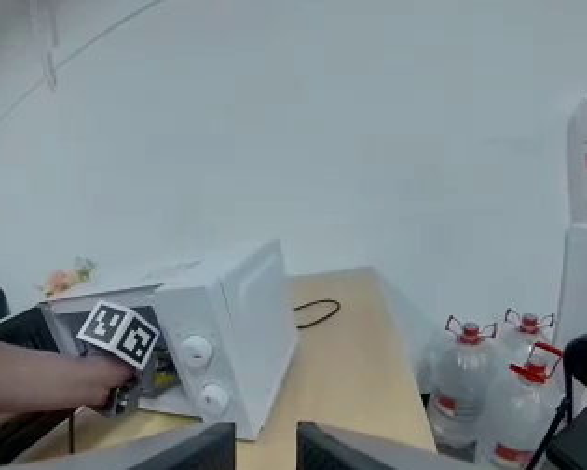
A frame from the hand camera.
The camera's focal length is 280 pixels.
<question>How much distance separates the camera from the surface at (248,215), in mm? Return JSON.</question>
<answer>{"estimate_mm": 1140}</answer>
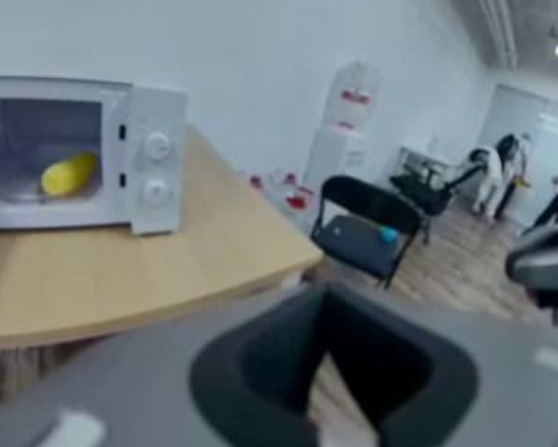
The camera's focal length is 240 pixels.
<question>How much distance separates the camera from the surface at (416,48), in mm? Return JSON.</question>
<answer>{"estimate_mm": 1638}</answer>
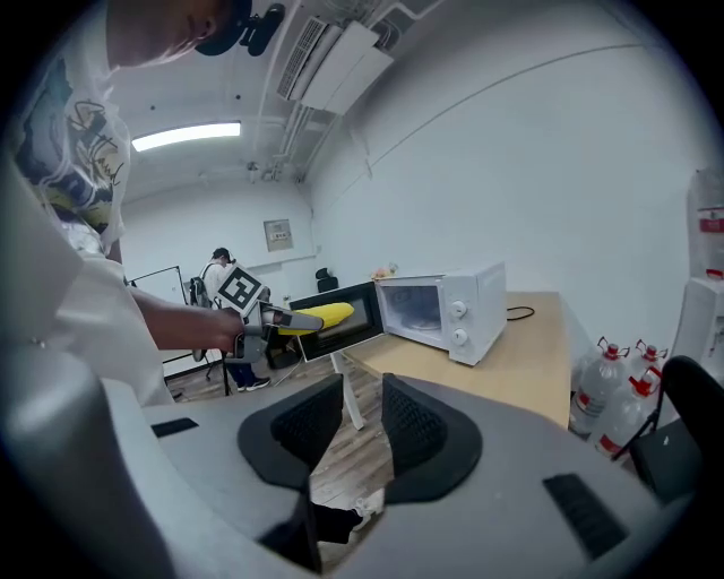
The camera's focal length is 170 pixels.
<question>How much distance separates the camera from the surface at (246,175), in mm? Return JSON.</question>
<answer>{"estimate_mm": 2213}</answer>
